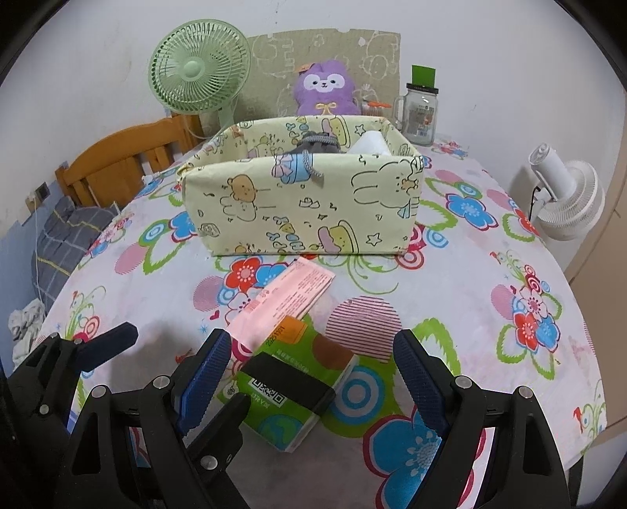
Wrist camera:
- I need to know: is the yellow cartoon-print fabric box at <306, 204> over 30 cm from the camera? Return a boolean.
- false
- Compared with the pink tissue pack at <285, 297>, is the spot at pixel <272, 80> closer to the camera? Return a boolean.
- false
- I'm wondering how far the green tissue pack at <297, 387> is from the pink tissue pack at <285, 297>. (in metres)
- Around 0.076 m.
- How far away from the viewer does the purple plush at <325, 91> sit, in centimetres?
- It's about 41.6 cm away.
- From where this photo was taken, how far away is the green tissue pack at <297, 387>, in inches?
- The green tissue pack at <297, 387> sits about 4.8 in away.
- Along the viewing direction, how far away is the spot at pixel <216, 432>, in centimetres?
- Maybe 7.8 cm.
